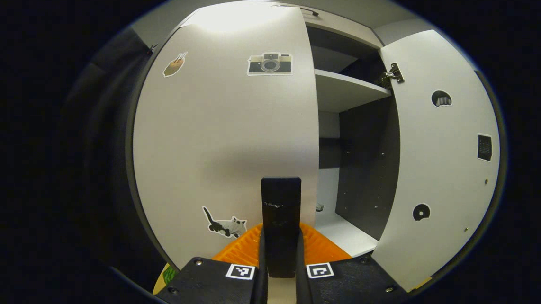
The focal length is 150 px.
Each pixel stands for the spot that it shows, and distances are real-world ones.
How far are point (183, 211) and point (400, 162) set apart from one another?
1.241 feet

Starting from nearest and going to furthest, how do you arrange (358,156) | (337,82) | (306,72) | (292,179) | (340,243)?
1. (292,179)
2. (306,72)
3. (337,82)
4. (340,243)
5. (358,156)

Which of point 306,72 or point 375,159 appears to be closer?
point 306,72

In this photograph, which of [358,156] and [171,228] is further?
[358,156]

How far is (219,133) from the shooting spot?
13.8 cm

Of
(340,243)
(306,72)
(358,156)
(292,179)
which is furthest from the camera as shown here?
(358,156)

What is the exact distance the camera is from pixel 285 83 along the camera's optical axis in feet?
0.45

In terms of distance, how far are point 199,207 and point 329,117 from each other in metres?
0.48

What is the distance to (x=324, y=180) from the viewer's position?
488mm

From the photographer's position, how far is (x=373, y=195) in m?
0.31

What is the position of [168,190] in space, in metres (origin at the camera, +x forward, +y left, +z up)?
(0.137, 0.115, -0.047)

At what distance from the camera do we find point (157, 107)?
0.14m

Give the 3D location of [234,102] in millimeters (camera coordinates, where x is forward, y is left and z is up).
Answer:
(138, 35, 55)

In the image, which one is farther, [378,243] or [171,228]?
[378,243]

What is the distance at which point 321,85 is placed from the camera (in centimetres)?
25.8

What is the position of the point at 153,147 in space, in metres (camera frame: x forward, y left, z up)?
(0.137, 0.136, 0.009)

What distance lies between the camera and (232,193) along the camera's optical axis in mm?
139

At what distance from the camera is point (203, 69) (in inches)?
5.37

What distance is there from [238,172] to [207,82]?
11.4 centimetres

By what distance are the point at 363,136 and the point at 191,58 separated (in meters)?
0.43

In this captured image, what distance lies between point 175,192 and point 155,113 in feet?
0.35

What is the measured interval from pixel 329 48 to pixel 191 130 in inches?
15.28

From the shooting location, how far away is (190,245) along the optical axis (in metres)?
0.14
